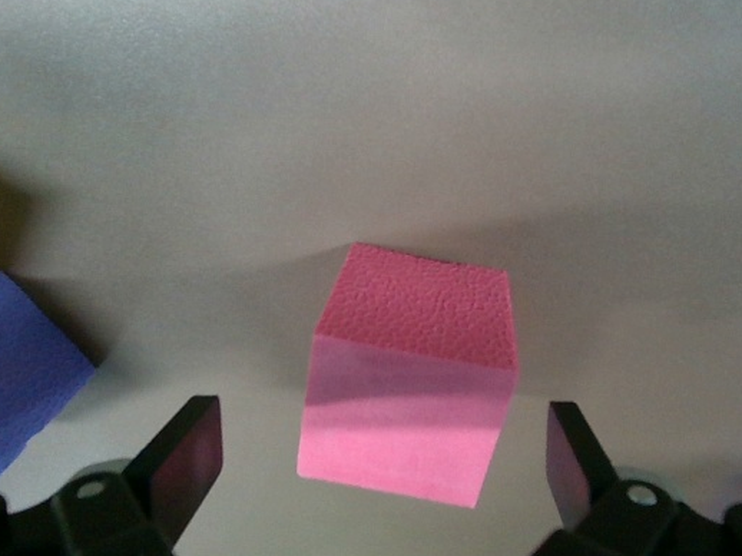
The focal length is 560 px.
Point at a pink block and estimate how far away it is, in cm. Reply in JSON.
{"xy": [413, 357], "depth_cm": 16.0}
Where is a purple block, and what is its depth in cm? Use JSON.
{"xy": [22, 370], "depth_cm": 21.8}
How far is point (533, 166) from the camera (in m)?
0.194
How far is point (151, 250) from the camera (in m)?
0.220
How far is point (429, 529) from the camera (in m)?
0.277
